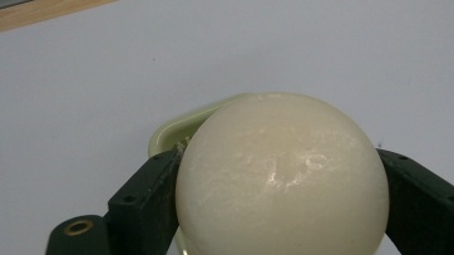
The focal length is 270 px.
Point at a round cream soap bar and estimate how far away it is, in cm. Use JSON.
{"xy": [282, 197], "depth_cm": 7.1}
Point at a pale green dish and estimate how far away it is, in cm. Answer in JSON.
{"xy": [176, 132], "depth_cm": 17.2}
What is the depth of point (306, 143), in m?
0.076
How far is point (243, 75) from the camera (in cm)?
22.5
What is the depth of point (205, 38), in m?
0.243
